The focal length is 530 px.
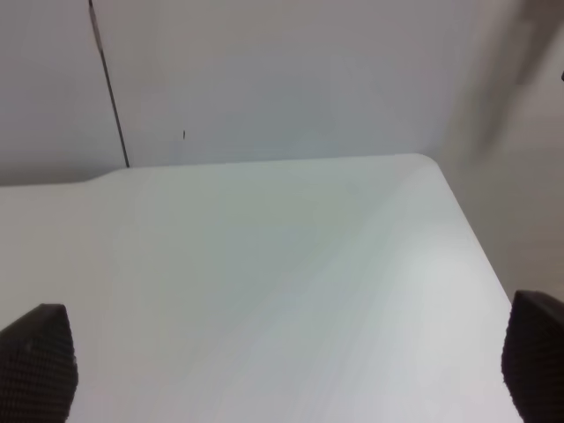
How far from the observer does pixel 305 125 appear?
663 mm

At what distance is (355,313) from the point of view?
499 mm

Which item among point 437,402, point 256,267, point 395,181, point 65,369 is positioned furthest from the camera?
point 395,181

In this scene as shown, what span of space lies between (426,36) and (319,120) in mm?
154

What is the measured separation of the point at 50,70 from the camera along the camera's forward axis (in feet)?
1.92

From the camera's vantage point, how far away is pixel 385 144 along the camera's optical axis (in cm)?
69.4

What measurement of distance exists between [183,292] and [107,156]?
24.4 cm

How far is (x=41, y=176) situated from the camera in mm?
681

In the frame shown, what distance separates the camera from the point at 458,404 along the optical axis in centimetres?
43.0

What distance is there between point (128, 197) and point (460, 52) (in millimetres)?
423

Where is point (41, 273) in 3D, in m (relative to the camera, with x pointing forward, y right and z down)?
(0.532, -0.236, 0.058)

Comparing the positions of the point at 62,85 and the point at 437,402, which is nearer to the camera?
the point at 437,402

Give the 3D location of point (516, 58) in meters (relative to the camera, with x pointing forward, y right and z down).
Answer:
(0.630, 0.278, -0.184)

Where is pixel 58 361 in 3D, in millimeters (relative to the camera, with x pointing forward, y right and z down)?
(110, -46, 30)

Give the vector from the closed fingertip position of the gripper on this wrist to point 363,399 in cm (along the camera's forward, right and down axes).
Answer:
(31.1, 6.3, 11.8)

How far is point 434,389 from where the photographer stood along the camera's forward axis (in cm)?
44.0

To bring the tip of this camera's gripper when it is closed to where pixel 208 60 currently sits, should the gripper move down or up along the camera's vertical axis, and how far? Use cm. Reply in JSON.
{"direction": "up", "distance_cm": 20.3}

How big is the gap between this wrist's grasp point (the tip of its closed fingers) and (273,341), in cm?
36.2

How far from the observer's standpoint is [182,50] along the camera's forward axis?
58.5 centimetres

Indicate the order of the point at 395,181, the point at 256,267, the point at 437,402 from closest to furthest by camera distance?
the point at 437,402 → the point at 256,267 → the point at 395,181

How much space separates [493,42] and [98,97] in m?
0.46

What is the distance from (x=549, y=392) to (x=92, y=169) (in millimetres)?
649

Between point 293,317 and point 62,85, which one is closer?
point 293,317

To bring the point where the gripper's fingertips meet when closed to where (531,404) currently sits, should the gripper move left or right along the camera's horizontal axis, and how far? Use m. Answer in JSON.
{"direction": "right", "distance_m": 0.049}

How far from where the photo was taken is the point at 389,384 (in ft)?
1.45

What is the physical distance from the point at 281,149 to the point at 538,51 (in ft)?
1.06

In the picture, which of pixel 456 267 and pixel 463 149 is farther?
pixel 463 149
